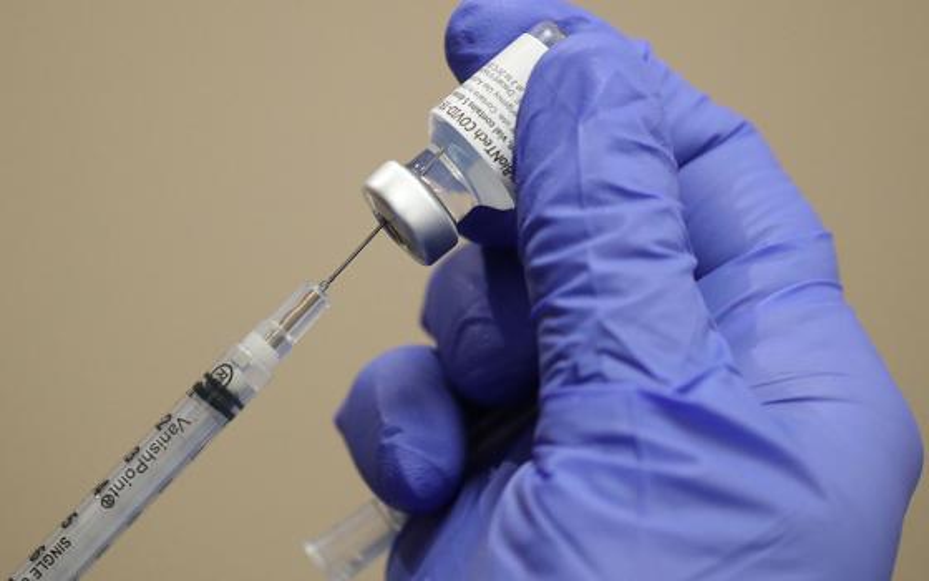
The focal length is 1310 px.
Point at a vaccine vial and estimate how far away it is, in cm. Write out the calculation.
Location: (460, 155)
Opposite edges: (400, 244), (551, 22)
Apparent size = sqrt((551 - 400)^2 + (244 - 22)^2) = 268 px
True size ≈ 3.3 cm
Distance from the camera = focal length * true size / apparent size = 1310 * 3.3 / 268 = 16.1 cm
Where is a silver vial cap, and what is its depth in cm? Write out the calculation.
Location: (410, 213)
Opposite edges: (377, 170), (445, 253)
Apparent size = sqrt((445 - 377)^2 + (253 - 170)^2) = 107 px
True size ≈ 1.3 cm
Distance from the camera = focal length * true size / apparent size = 1310 * 1.3 / 107 = 15.9 cm
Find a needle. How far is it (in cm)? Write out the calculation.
Location: (350, 258)
Opposite edges: (321, 288), (382, 223)
Apparent size = sqrt((382 - 321)^2 + (288 - 223)^2) = 89 px
True size ≈ 1.2 cm
Distance from the camera = focal length * true size / apparent size = 1310 * 1.2 / 89 = 17.7 cm
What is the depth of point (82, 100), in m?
0.243
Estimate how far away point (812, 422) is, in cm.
15.8
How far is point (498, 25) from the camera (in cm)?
17.8
